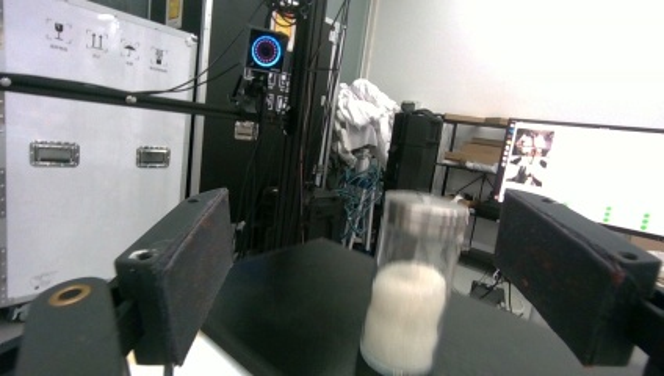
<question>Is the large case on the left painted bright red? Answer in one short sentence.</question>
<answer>No, the large case on the left is white.</answer>
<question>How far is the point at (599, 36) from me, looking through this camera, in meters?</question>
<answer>2.36 m</answer>
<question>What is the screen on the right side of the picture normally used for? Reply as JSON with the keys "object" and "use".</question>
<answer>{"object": "screen", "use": "displaying images and information from a computer"}</answer>
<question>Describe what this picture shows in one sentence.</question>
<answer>Two dark gripper fingers are on either side of a clear jar partly filled with a pale substance on a black surface, with a large white case, equipment, shelves and a screen in the background.</answer>
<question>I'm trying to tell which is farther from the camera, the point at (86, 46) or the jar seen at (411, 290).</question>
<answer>the point at (86, 46)</answer>
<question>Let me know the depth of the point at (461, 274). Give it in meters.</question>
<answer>2.52 m</answer>
